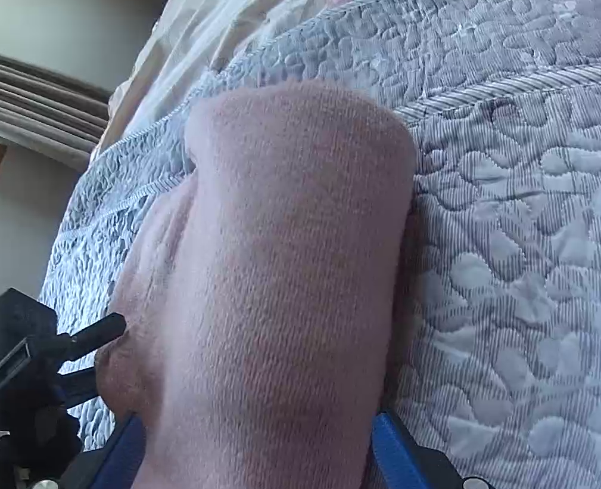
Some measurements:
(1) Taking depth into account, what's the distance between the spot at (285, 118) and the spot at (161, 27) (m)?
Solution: 1.000 metres
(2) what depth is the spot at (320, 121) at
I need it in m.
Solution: 0.151 metres
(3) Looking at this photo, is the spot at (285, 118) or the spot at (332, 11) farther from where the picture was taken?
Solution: The spot at (332, 11)
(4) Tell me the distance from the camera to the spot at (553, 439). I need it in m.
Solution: 0.100 metres
